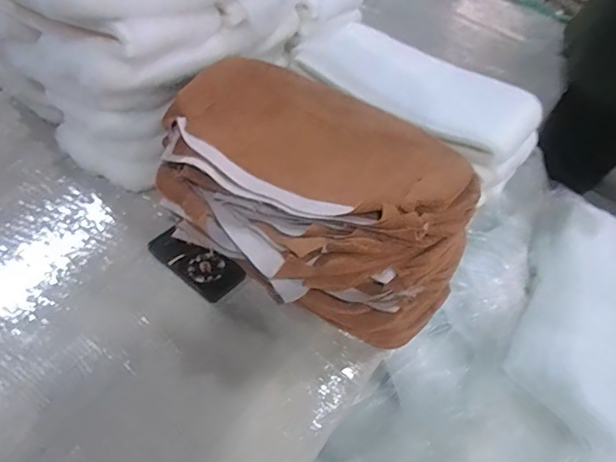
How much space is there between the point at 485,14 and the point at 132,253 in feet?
4.141

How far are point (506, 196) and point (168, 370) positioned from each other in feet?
2.914

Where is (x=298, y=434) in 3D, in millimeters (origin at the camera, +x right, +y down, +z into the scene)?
(-13, 276, 672)

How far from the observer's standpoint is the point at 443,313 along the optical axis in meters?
0.993

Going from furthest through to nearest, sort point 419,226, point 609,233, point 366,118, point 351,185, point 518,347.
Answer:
point 609,233
point 518,347
point 366,118
point 351,185
point 419,226

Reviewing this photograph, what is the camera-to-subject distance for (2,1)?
0.791 meters

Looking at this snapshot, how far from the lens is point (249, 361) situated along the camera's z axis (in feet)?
2.358

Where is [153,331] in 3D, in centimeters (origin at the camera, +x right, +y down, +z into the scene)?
(-23.1, 15.1, 74.1)

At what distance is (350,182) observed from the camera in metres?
0.731

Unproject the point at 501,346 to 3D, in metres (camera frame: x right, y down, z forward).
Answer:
(0.377, 0.225, 0.962)

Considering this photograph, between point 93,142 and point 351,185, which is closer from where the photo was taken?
point 351,185

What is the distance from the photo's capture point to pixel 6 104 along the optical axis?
107.5 cm

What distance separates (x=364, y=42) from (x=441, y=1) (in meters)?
0.688

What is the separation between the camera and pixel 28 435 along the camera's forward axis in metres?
0.627

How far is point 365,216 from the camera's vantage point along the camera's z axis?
63.5 centimetres

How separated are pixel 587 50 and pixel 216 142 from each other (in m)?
1.091

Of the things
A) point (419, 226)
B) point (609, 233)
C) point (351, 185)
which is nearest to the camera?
point (419, 226)

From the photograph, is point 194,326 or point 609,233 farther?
point 609,233

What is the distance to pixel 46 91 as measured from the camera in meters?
0.892

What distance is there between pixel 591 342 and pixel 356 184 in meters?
0.665

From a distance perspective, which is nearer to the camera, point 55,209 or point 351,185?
point 351,185

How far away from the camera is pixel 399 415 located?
0.996m

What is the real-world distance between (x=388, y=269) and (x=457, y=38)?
101.5 centimetres
